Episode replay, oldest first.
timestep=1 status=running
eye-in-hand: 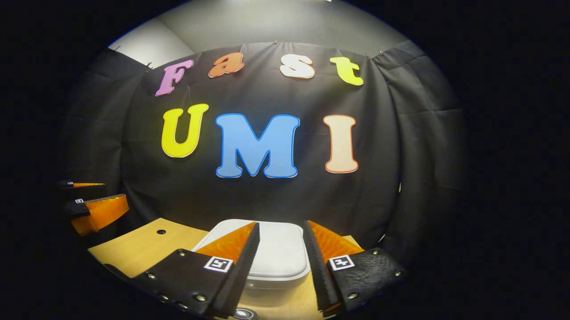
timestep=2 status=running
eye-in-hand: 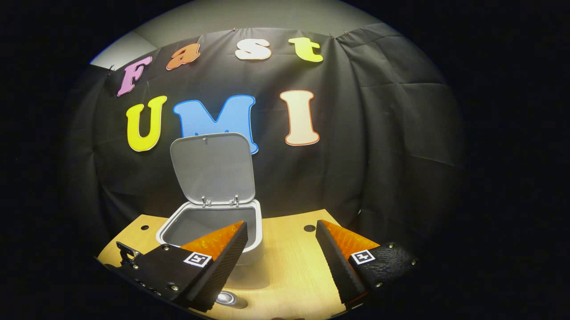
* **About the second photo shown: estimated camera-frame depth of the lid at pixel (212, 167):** 306 millimeters
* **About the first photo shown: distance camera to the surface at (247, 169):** 555 millimeters
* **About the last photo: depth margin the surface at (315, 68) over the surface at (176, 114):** 139 millimeters
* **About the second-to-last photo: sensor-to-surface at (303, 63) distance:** 577 millimeters
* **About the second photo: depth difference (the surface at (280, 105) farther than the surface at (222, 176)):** 271 millimeters
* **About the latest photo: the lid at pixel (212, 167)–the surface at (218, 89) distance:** 433 millimeters
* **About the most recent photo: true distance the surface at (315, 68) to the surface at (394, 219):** 1030 millimeters
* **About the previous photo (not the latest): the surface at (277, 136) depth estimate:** 558 millimeters
